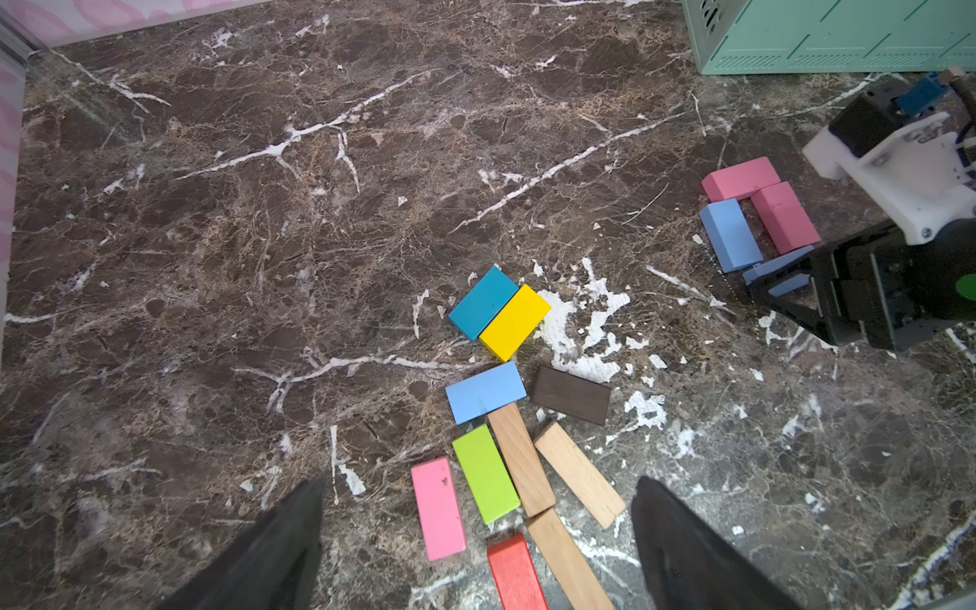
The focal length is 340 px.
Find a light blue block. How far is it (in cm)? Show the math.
Position in the image: (479, 395)
Endpoints: (451, 406), (520, 378)
Size in the image = sqrt((520 - 451)^2 + (406 - 378)^2) = 74 px
Physical size ≈ 6.0 cm
Depth = focal length * physical size / size in the image = 340 * 6.0 / 74 = 27.6 cm
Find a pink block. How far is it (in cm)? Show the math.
Position in the image: (442, 526)
Endpoints: (419, 513), (457, 504)
Size in the image = sqrt((457 - 419)^2 + (513 - 504)^2) = 39 px
Physical size ≈ 2.8 cm
Depth = focal length * physical size / size in the image = 340 * 2.8 / 39 = 24.4 cm
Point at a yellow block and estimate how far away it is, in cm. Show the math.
Position in the image: (516, 321)
Endpoints: (491, 351), (538, 295)
Size in the image = sqrt((538 - 491)^2 + (351 - 295)^2) = 73 px
Physical size ≈ 6.0 cm
Depth = focal length * physical size / size in the image = 340 * 6.0 / 73 = 27.9 cm
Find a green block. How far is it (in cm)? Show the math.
Position in the image: (493, 490)
Endpoints: (467, 482), (505, 466)
Size in the image = sqrt((505 - 467)^2 + (482 - 466)^2) = 41 px
Physical size ≈ 3.0 cm
Depth = focal length * physical size / size in the image = 340 * 3.0 / 41 = 24.9 cm
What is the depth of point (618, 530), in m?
0.262
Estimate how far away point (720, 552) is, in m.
0.068
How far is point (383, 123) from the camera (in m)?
0.359
